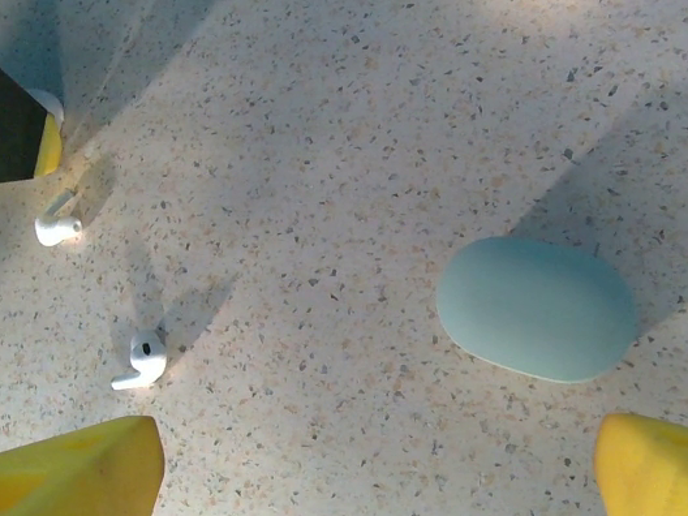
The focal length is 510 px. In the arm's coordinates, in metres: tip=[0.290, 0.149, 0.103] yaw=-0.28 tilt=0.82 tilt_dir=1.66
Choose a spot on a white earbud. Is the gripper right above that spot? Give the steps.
White earbud: at (149, 355)
Spot straight below the gripper: (474, 425)
Gap right in the picture: about -0.137 m
Gap up in the picture: about 0.028 m
Picture right, in the arm's axes = (cos(yaw), sin(yaw)) = (cos(-0.28), sin(-0.28)) = (0.961, -0.276)
Picture up, in the arm's axes = (-sin(yaw), cos(yaw)) = (0.276, 0.961)
Move = gap right * picture right + gap up * picture up = -0.137 * (0.961, -0.276) + 0.028 * (0.276, 0.961) = (-0.124, 0.065) m
New position = tip + move = (0.290, 0.149) + (-0.124, 0.065) = (0.166, 0.214) m
Length of the move = sqrt((-0.124)^2 + 0.065^2) = 0.140 m
Lined up (within 0.02 m)? 0.140 >= 0.02, so no
